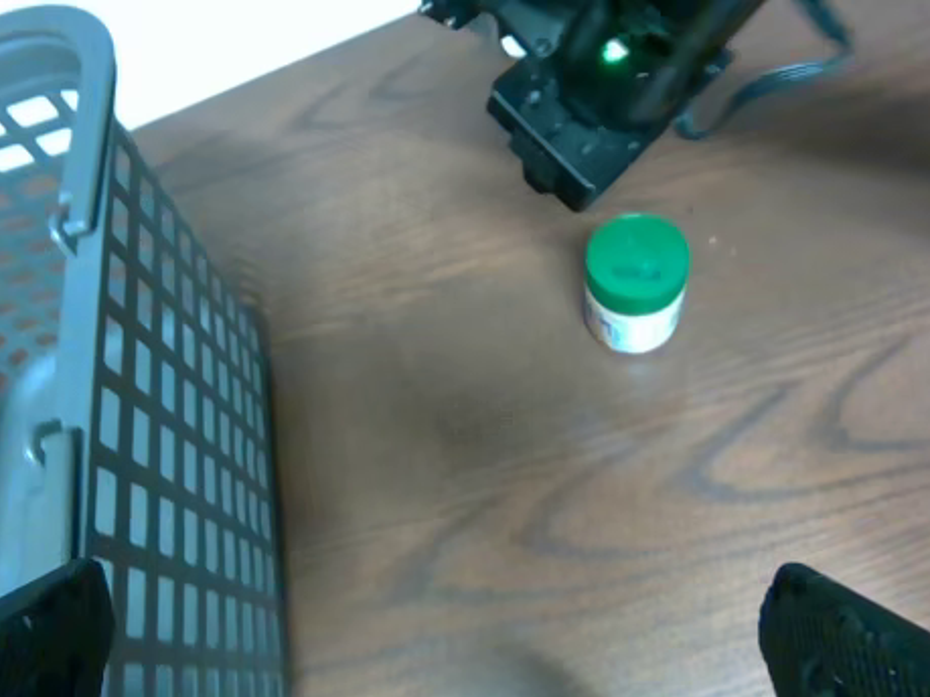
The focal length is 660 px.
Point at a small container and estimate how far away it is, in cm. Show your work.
Position in the image: (639, 250)
Edges: (587, 282), (686, 286)
Size in the image = √((686 − 587)² + (286 − 282)²) = 99 px
True size ≈ 6.1 cm
Distance = focal length × true size ÷ size in the image = 660 × 6.1 ÷ 99 = 40.7 cm
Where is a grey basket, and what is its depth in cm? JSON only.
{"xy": [90, 317], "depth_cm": 25.4}
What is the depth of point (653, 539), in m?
0.431
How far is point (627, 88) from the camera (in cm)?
25.3
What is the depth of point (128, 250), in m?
0.322
